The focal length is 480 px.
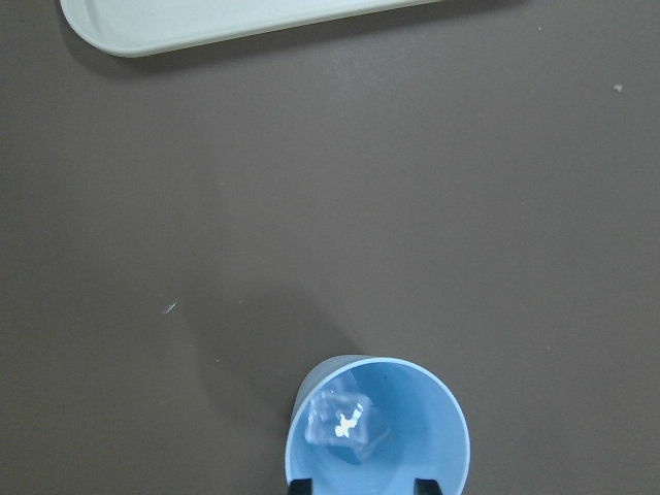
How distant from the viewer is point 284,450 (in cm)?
26.8

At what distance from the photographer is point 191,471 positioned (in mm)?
260

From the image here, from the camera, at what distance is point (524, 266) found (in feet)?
0.98

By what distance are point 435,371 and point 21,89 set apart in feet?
0.93

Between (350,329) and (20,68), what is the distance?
23.5 centimetres

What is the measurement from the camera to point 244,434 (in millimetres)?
265

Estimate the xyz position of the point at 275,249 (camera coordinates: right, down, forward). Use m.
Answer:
(-0.031, -0.001, 0.276)

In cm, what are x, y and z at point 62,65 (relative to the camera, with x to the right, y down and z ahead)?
(-15.0, -10.3, 26.7)

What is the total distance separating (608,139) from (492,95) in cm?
8.4

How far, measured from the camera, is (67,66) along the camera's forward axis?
0.27 meters

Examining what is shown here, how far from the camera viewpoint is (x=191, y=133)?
27.4 cm

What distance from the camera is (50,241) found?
259 millimetres

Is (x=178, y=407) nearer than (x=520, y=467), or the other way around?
(x=178, y=407)

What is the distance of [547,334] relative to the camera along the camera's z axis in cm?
29.6

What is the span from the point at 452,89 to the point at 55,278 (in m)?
0.26

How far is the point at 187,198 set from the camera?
0.27 m

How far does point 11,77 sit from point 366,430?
27.6 cm

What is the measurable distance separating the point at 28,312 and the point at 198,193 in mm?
109

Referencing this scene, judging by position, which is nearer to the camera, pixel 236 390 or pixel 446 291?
pixel 236 390

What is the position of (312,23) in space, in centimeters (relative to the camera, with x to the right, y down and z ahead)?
(-1.1, -13.6, 28.7)
